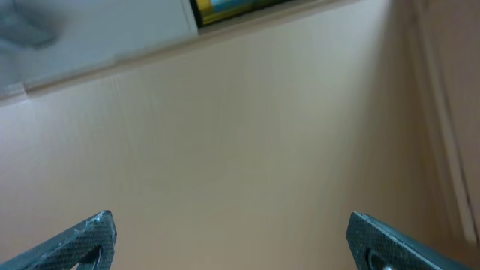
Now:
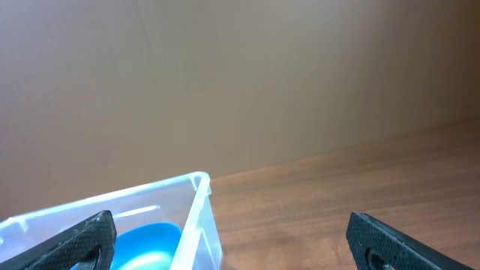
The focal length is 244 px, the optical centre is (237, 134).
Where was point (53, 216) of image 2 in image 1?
out of view
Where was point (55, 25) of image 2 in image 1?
[97, 178]
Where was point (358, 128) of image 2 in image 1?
[349, 255]
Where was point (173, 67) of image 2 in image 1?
[191, 209]
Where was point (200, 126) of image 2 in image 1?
[212, 258]
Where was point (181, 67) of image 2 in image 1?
[197, 208]
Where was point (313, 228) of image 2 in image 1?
out of view
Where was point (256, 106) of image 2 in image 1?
[261, 239]
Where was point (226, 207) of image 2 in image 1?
out of view
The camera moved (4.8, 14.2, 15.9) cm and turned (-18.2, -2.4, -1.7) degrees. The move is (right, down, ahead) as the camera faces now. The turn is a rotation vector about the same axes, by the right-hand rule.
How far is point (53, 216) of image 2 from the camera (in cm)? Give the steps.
Same point in image 1: out of view, so can't triangulate
Depth: about 41.9 cm
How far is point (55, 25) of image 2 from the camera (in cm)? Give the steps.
Same point in image 1: (97, 178)
Lens distortion: small
Without the rotation = (97, 178) rotated by (18.2, 2.4, 1.7) degrees = (111, 96)
Parallax in y = 96 - 25 = 71 px
Pixels from centre = 96 - 134 = -38 px
Depth = (focal length * move down - pixels from centre * move ahead) / parallax = (244 * 14.2 - (-38) * 15.9) / 71 = (3464.8 - (-604.2)) / 71 = 4069 / 71 = 57.3 cm
